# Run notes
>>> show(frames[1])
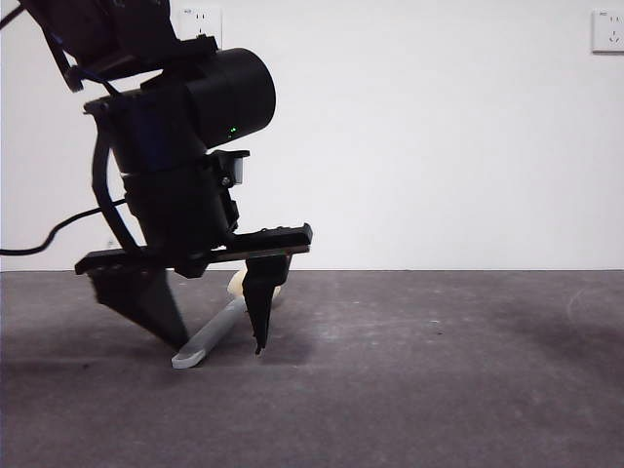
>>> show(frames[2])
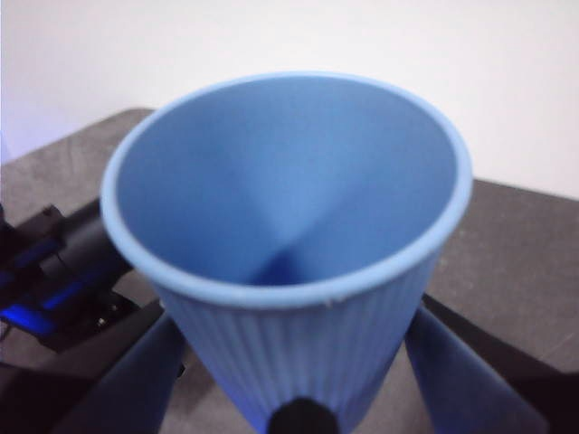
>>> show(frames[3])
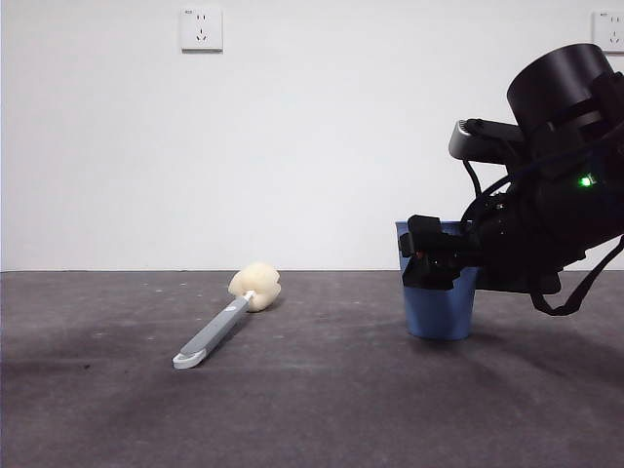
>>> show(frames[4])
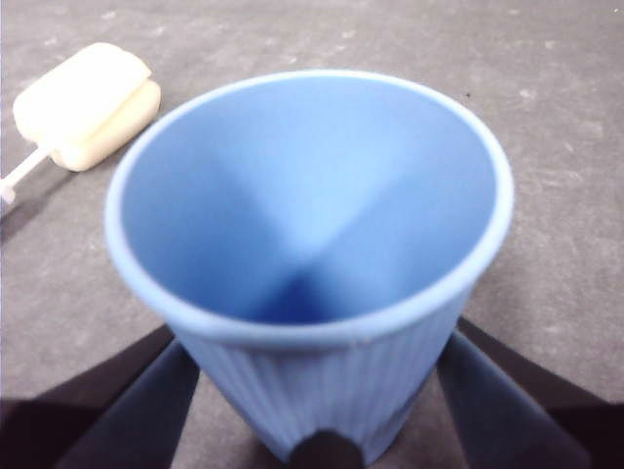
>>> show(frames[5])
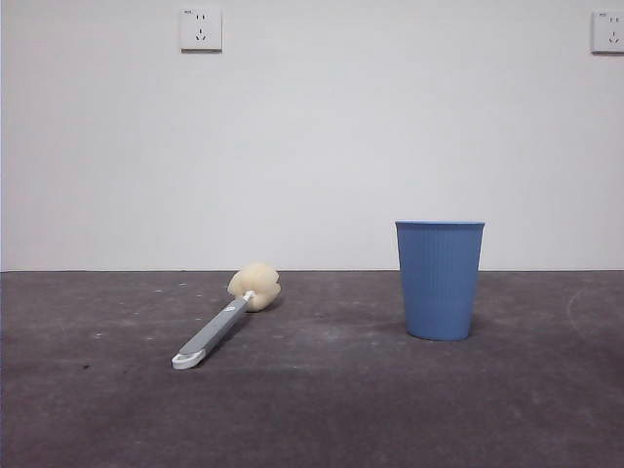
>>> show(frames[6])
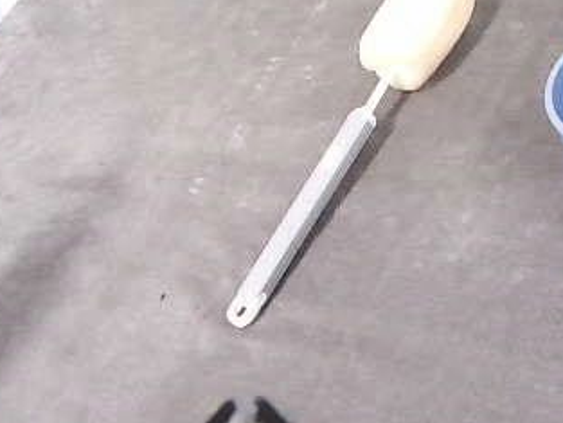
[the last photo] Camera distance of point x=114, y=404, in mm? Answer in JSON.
{"answer_mm": 482}
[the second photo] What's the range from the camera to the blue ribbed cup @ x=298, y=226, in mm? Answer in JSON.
{"answer_mm": 141}
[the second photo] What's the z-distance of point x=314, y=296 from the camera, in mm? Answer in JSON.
{"answer_mm": 59}
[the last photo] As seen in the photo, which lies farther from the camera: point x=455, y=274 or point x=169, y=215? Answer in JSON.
{"answer": "point x=169, y=215"}
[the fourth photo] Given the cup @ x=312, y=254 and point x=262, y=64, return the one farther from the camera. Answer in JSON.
{"answer": "point x=262, y=64"}
